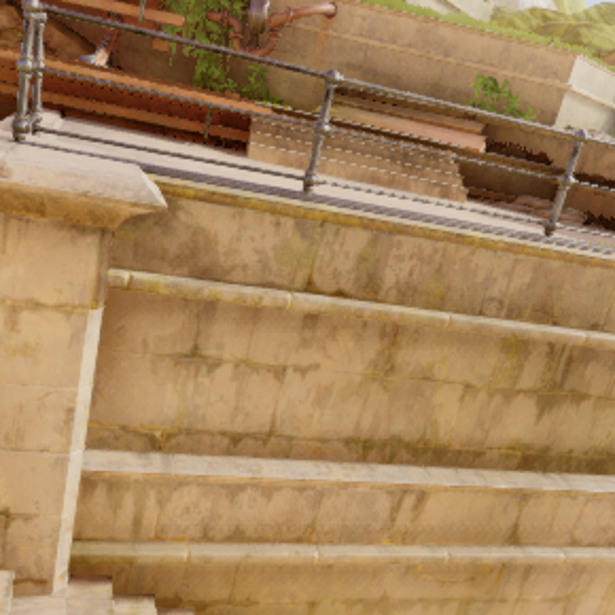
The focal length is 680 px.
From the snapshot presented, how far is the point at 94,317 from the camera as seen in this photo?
4.12m

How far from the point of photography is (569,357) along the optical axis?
6095 millimetres

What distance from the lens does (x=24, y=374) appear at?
4.06 metres

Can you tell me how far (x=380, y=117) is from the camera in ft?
36.5

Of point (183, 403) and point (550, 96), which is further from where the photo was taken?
point (550, 96)

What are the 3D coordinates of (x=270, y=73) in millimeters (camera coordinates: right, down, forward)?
(-662, -4036, 11792)

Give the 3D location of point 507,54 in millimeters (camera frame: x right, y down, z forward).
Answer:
(3411, -4329, 11864)

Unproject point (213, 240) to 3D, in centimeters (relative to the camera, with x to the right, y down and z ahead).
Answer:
(-68, -47, 481)

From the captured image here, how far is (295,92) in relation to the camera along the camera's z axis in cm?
1190

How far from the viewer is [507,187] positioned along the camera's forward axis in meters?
10.5

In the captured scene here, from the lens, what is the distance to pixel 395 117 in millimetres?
11119

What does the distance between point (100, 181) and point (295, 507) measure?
10.3 ft

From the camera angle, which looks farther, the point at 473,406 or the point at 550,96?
the point at 550,96

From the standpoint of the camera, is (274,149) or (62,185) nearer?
(62,185)

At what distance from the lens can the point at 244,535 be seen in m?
5.48

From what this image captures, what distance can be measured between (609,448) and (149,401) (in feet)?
14.5

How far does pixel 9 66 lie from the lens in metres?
9.05

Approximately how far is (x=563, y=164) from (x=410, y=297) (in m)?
6.24

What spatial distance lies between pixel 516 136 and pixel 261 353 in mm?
7212

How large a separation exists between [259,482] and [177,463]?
0.68 m

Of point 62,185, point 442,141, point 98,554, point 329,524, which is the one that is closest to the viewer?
point 62,185

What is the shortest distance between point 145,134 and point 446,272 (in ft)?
17.0

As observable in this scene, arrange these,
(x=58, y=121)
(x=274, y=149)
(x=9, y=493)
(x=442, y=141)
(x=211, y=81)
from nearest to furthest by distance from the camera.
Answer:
(x=9, y=493), (x=58, y=121), (x=274, y=149), (x=442, y=141), (x=211, y=81)
